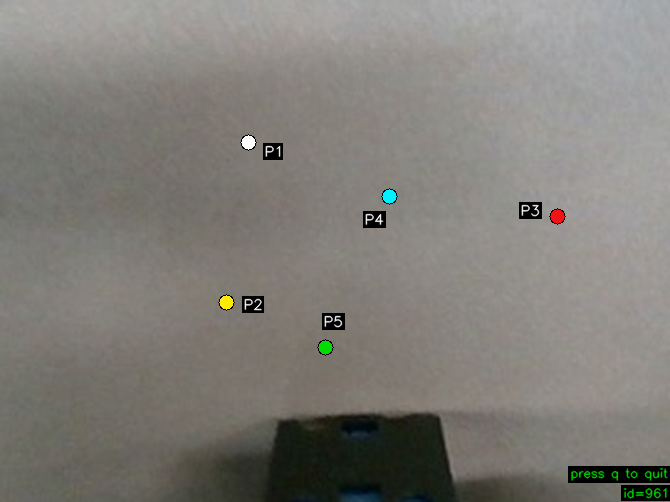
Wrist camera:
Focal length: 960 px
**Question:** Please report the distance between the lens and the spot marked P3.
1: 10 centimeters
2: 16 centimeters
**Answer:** 2

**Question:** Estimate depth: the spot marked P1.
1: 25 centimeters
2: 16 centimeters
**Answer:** 2

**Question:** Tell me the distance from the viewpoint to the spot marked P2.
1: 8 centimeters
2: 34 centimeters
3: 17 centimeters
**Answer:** 3

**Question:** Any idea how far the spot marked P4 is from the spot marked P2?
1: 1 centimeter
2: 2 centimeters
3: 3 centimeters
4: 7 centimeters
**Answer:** 3

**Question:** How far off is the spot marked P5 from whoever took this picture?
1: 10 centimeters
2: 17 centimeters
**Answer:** 2

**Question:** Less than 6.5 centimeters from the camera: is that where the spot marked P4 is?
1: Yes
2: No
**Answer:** 2

